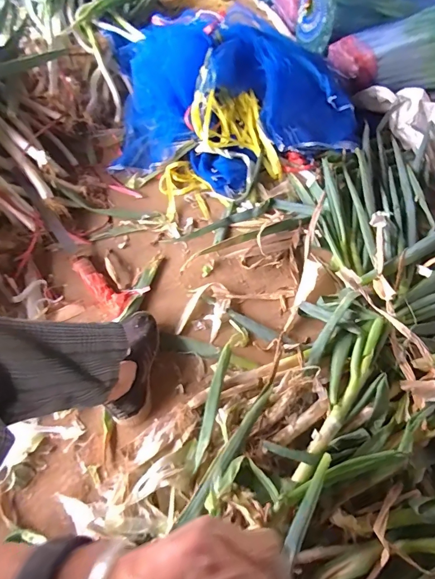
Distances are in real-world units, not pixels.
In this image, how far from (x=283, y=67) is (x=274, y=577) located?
119.6 centimetres

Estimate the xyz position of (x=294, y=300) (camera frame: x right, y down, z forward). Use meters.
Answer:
(0.192, 0.028, 0.900)

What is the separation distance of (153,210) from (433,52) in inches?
44.08

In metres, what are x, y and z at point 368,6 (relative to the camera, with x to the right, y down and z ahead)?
(0.586, -1.080, 1.392)

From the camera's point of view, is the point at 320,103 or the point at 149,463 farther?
the point at 320,103

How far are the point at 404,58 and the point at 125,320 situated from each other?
4.138 feet

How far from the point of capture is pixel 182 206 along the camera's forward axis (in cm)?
109.8

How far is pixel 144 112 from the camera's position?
44.95 inches

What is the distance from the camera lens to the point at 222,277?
37.53 inches

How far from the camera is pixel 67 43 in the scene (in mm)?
1233

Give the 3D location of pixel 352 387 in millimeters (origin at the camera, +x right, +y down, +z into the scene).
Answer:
(259, 186, 681)

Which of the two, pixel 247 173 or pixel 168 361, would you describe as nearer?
pixel 168 361

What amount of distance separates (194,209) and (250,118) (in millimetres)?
329

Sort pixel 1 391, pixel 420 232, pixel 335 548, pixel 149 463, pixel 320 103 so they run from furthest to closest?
pixel 320 103, pixel 420 232, pixel 149 463, pixel 335 548, pixel 1 391

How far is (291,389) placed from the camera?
0.699 m

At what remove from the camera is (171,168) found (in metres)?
1.112

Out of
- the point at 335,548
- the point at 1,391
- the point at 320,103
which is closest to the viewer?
the point at 1,391

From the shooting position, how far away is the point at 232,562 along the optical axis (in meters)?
0.209

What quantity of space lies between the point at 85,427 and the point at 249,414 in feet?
1.063

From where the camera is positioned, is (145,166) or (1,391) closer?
(1,391)

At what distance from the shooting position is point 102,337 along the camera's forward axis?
0.632 m

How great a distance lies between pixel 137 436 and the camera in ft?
2.458

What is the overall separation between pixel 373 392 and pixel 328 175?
626mm
